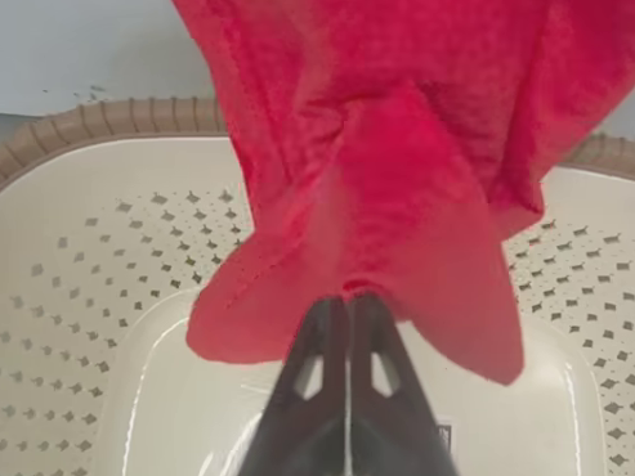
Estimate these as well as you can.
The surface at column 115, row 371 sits 32.2 cm from the camera.
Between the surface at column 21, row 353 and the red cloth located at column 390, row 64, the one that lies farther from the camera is the surface at column 21, row 353.
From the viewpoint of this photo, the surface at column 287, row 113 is 17.3 cm away.
